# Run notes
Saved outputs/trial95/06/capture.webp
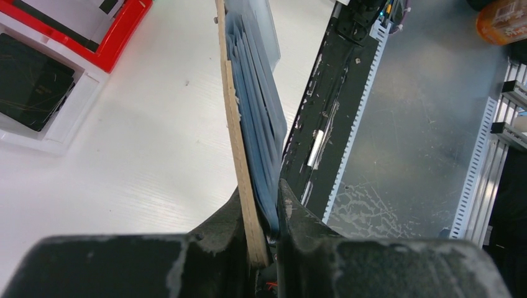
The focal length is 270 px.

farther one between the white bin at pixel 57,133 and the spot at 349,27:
the spot at 349,27
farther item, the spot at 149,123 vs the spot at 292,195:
the spot at 149,123
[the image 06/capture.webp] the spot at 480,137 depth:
25.6 inches
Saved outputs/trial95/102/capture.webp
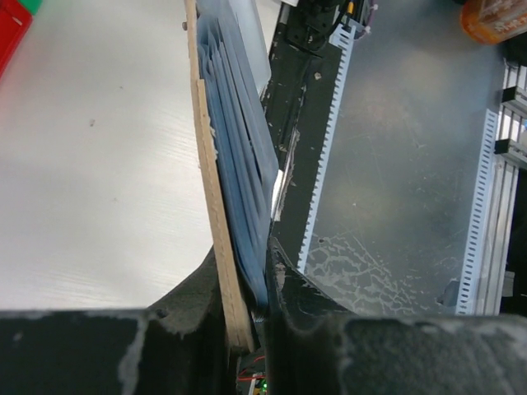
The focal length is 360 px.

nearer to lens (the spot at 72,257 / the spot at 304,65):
the spot at 72,257
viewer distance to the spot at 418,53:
25.0 inches
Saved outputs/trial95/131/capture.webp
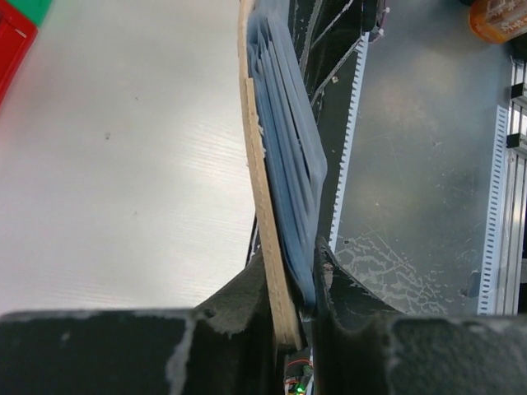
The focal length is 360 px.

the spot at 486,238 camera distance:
25.4 inches
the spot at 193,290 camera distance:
17.4 inches
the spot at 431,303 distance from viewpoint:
22.9 inches
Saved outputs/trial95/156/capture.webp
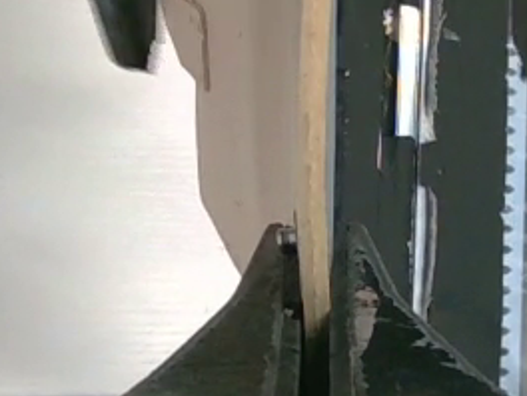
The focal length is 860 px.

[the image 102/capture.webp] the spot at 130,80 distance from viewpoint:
16.7 inches
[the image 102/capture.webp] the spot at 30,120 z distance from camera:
14.8 inches
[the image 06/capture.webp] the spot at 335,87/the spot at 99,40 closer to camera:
the spot at 99,40
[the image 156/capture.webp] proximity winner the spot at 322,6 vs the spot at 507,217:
the spot at 322,6
